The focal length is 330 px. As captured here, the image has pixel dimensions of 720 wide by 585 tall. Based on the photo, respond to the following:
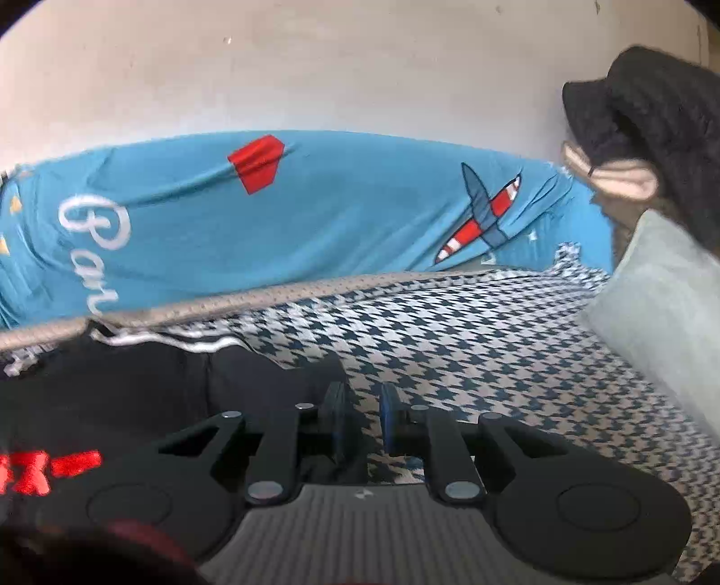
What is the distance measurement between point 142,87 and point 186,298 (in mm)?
265

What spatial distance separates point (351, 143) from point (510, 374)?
29.3 centimetres

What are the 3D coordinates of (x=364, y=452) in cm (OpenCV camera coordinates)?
(0.1, 9.1, 20.6)

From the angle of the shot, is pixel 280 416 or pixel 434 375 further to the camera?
pixel 434 375

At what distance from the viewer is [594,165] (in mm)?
434

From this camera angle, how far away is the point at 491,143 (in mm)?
491

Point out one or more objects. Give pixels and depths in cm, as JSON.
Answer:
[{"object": "blue quilt", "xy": [315, 212], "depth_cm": 33.9}]

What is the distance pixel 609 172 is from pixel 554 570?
1.971 ft

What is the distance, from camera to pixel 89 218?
23.4 cm

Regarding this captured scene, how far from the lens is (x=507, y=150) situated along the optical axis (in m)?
0.509

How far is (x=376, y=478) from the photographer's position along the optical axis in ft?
0.639

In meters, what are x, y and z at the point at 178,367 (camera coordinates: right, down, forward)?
(-0.144, 0.043, 0.231)

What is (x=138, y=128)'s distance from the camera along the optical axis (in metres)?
0.285

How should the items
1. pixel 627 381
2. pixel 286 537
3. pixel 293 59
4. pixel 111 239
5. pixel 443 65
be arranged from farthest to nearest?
pixel 443 65
pixel 293 59
pixel 627 381
pixel 111 239
pixel 286 537

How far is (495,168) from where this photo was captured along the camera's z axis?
16.95 inches

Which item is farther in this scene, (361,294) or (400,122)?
(400,122)

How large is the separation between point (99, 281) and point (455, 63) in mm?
553

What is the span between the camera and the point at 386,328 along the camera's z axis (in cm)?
31.8
